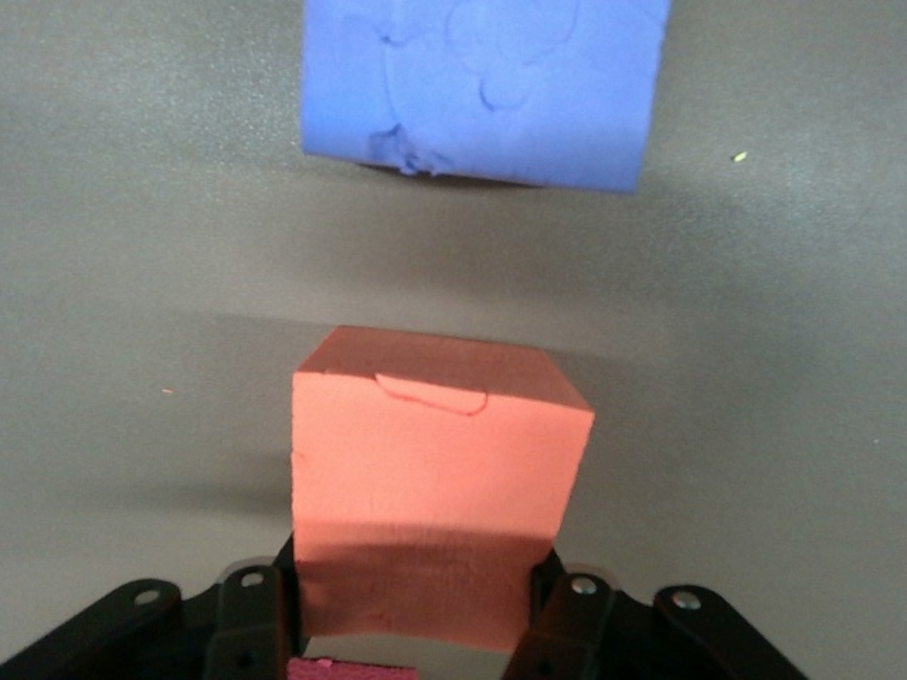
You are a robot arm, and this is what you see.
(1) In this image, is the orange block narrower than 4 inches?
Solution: yes
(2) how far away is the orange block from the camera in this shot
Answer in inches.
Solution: Approximately 4.6 inches.
